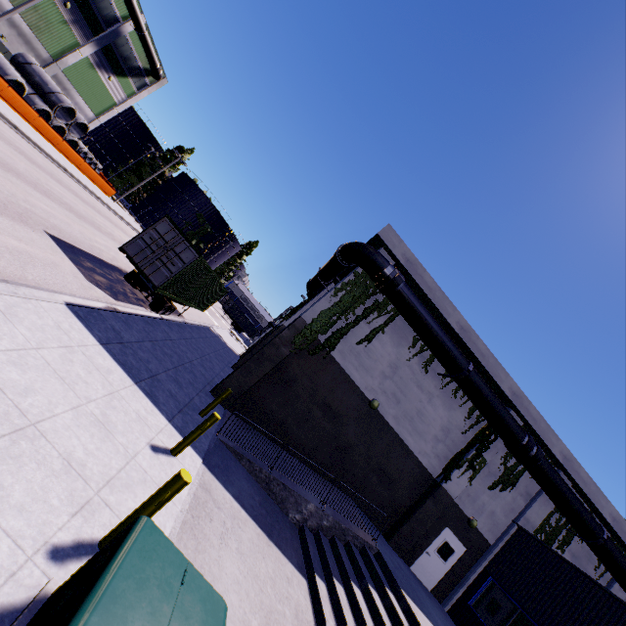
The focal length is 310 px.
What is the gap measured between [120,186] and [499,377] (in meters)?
63.9

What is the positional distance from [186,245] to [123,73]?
3722 cm

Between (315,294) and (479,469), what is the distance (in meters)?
16.5

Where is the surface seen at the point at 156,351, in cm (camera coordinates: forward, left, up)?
(1082, 539, -134)

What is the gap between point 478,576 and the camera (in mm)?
14148

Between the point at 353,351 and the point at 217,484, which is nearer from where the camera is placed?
the point at 217,484

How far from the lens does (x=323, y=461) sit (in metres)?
13.9

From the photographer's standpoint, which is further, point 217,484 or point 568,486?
point 568,486

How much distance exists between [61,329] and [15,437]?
133 inches

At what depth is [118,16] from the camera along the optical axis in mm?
30750

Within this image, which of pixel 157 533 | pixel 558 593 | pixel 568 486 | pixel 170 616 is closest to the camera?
pixel 170 616

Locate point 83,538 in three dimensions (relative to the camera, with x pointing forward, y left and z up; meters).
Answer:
(3.62, 2.66, -2.61)

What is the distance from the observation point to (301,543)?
371 inches

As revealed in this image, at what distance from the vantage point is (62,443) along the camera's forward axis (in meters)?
4.36

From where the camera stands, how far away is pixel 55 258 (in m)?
9.82

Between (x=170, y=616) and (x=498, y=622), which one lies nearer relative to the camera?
(x=170, y=616)

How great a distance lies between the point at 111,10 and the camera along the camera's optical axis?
3008cm

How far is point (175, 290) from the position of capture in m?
14.8

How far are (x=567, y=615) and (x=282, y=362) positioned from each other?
13.8m

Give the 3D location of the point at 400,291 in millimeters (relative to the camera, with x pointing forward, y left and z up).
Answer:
(13344, -3732, 897)

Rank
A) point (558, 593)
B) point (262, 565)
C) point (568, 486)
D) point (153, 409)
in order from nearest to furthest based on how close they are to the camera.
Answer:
1. point (262, 565)
2. point (153, 409)
3. point (558, 593)
4. point (568, 486)

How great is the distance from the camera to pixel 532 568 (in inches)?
513

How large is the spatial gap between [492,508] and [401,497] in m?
4.51
